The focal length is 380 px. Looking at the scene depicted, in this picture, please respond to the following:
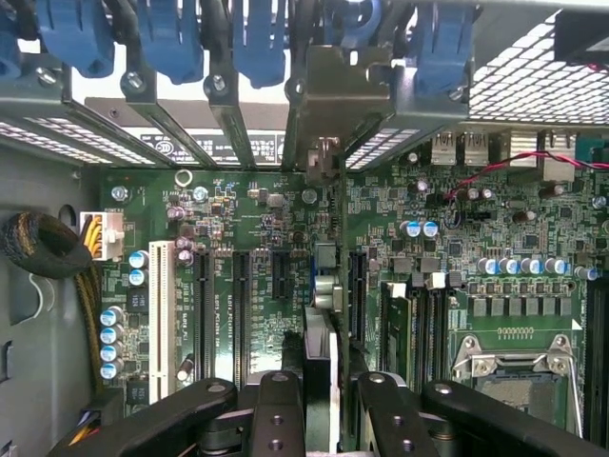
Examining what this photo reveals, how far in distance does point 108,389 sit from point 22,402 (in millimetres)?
50

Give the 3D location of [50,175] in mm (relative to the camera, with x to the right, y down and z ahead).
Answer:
(-112, -25, 165)

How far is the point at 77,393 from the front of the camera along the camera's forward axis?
185 millimetres

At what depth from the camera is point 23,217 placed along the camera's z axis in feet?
0.453

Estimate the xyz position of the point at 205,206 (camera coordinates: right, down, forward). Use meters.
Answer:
(-0.053, -0.014, 0.200)

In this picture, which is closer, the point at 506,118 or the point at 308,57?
the point at 308,57

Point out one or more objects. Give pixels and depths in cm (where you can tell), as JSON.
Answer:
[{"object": "green motherboard", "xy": [238, 228], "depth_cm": 20.2}, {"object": "gpu", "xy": [321, 314]}, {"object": "CPU socket", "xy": [519, 367], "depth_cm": 21.4}]

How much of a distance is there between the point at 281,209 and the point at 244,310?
0.058m

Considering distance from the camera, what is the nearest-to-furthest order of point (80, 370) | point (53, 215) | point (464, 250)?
point (53, 215)
point (80, 370)
point (464, 250)

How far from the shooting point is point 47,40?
0.257ft

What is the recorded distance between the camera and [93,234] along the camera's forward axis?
0.170m

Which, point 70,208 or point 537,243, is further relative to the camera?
point 537,243

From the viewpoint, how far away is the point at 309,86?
0.300ft

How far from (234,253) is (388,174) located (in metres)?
0.095

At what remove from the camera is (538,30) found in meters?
0.093

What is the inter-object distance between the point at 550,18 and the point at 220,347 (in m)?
0.191

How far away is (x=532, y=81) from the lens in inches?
4.93

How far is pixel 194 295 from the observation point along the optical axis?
200 mm
